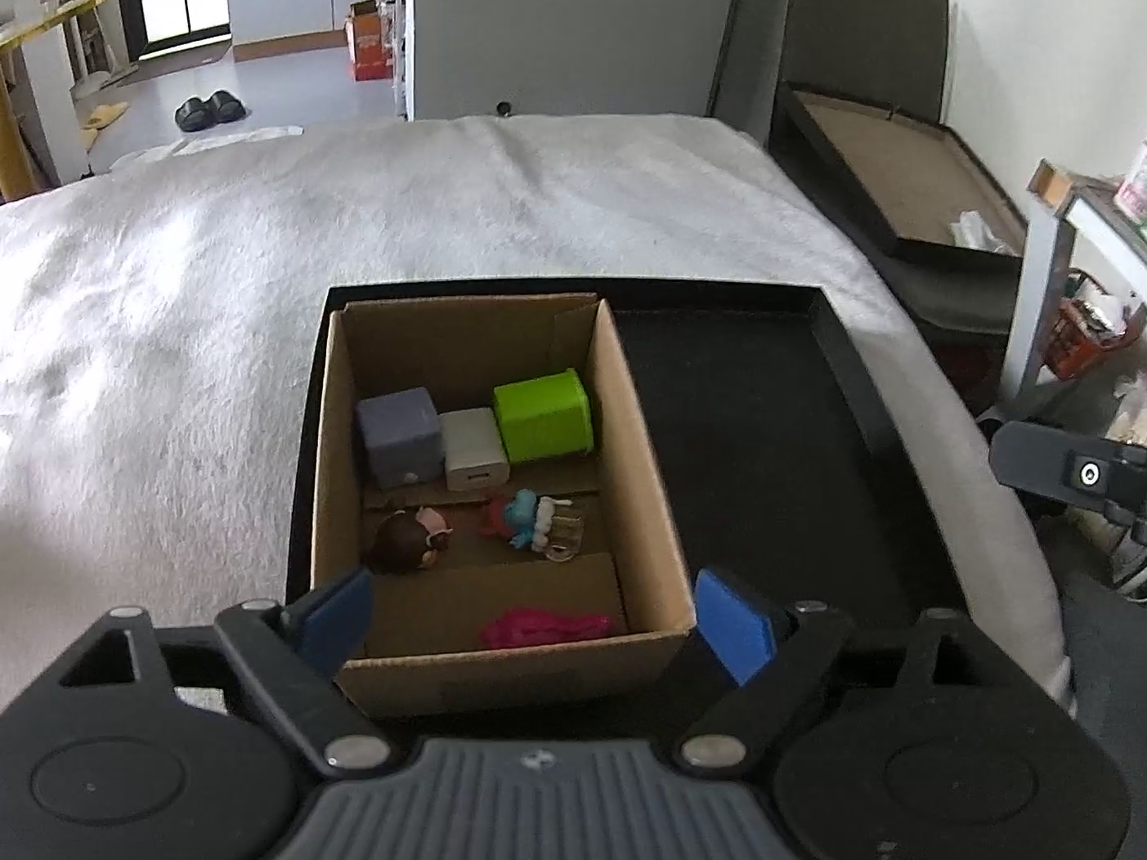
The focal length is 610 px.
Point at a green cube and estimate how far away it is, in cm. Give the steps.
Location: (544, 416)
Endpoints: (499, 430), (591, 407)
Size in the image = sqrt((591 - 499)^2 + (430 - 407)^2) = 95 px
Actual size: about 4.9 cm
Depth = focal length * actual size / size in the image = 610 * 4.9 / 95 = 31.5 cm
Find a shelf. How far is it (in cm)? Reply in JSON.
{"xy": [1041, 279], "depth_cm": 40.4}
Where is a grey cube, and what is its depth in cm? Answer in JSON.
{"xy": [396, 436], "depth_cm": 30.3}
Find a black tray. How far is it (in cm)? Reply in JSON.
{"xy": [754, 456], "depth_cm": 37.7}
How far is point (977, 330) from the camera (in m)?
0.553
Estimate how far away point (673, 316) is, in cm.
45.1
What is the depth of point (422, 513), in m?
0.304
